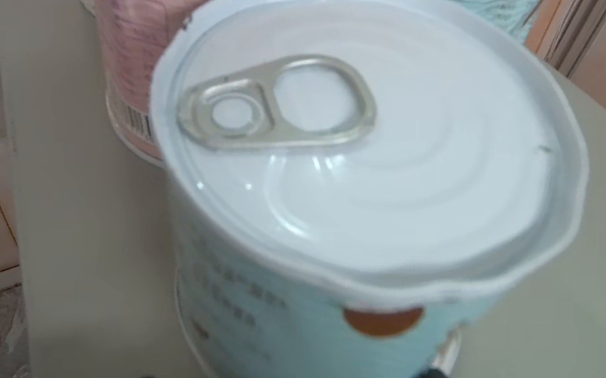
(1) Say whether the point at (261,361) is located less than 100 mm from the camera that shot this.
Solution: yes
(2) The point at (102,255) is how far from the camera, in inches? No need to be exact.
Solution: approximately 5 in
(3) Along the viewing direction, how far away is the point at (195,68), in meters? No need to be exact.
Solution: approximately 0.08 m
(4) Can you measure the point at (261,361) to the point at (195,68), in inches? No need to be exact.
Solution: approximately 2 in
